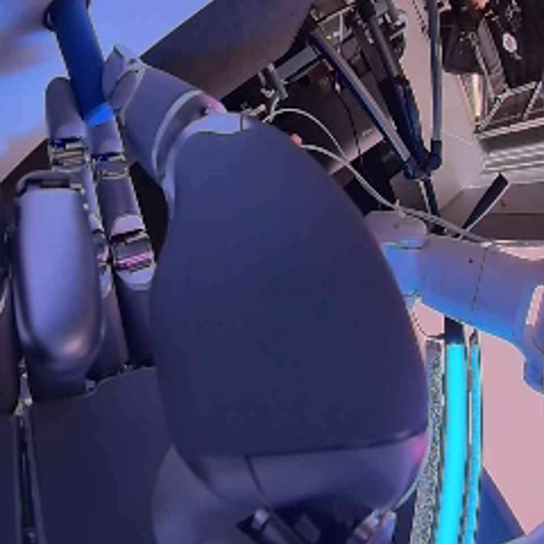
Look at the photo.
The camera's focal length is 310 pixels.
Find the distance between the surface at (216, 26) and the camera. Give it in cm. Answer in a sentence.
The range from the camera to the surface at (216, 26) is 22.9 centimeters.

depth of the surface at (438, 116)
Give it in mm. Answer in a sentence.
Measured from the camera, the surface at (438, 116) is 576 millimeters away.

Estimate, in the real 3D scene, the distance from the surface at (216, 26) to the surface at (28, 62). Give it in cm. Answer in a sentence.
The surface at (216, 26) and the surface at (28, 62) sit about 18.2 centimeters from each other.

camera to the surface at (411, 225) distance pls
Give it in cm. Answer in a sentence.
Relative to the camera, the surface at (411, 225) sits at a depth of 43.7 centimeters.

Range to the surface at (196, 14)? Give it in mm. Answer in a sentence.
The surface at (196, 14) is at a depth of 185 millimeters.

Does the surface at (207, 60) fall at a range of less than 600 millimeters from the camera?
yes

